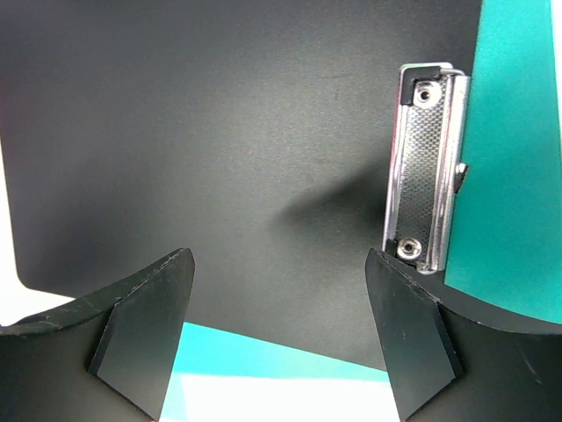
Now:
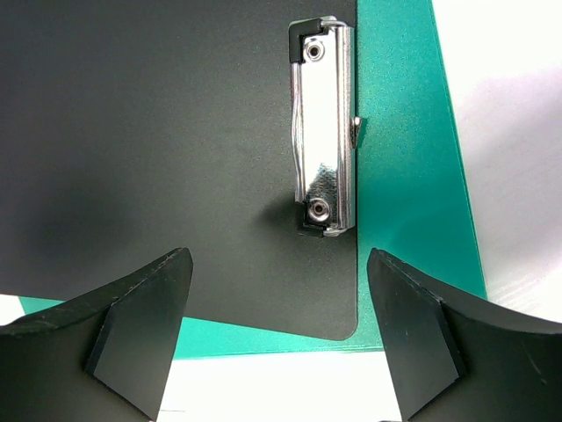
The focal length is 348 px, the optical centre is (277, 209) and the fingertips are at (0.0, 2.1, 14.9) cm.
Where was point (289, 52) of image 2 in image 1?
[400, 93]
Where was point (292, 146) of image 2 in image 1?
[388, 185]
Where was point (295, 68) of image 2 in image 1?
[404, 109]
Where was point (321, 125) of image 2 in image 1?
[425, 168]
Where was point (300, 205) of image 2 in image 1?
[391, 242]
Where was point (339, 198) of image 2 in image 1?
[433, 240]
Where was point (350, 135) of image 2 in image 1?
[454, 181]
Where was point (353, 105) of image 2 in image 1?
[459, 151]
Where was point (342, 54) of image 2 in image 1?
[458, 102]
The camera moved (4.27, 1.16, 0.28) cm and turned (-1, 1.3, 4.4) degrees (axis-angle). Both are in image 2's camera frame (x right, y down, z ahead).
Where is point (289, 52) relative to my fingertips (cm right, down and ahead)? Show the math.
Same point in image 1: (400, 93)
Lens distortion: small
With the camera's turn undone = (400, 93) rotated by (1, -1.3, -4.4) degrees = (382, 78)
Parallax in x = 382 - 289 = 93 px
Pixels from centre = 382 - 277 = 105 px
Depth = (focal length × move right - pixels from centre × move ahead) / parallax = (348 × 4.27 - 105 × 0.28) / 93 = (1485.96 - 29.4) / 93 = 1456.56 / 93 = 15.7 cm
Right of the camera = (x - centre x) × depth / focal length = (289 - 277) × 15.7 / 348 = 0.5 cm
Down from the camera = (y - centre y) × depth / focal length = (52 - 209) × 15.7 / 348 = -7.1 cm
Offset = (right, down, depth) - fingertips = (0.5, -7.1, 15.7) - (0.0, 2.1, 14.9) = (0.5, -9.2, 0.8) cm
Between the fingers? no
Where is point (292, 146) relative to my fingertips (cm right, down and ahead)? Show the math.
Same point in image 1: (388, 185)
Lens distortion: small
With the camera's turn undone = (388, 185) rotated by (1, -1.3, -4.4) degrees = (377, 171)
Parallax in x = 377 - 292 = 85 px
Pixels from centre = 377 - 277 = 100 px
Depth = (focal length × move right - pixels from centre × move ahead) / parallax = (348 × 4.27 - 100 × 0.28) / 85 = (1485.96 - 28) / 85 = 1457.96 / 85 = 17.2 cm
Right of the camera = (x - centre x) × depth / focal length = (292 - 277) × 17.2 / 348 = 0.7 cm
Down from the camera = (y - centre y) × depth / focal length = (146 - 209) × 17.2 / 348 = -3.1 cm
Offset = (right, down, depth) - fingertips = (0.7, -3.1, 17.2) - (0.0, 2.1, 14.9) = (0.7, -5.2, 2.3) cm
Between the fingers? no
